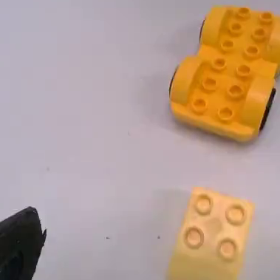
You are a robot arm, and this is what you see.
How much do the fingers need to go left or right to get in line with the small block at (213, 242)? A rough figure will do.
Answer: right by 14 mm
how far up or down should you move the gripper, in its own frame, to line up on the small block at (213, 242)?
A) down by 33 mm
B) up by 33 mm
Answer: A
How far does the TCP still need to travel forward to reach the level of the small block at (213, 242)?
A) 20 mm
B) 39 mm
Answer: A
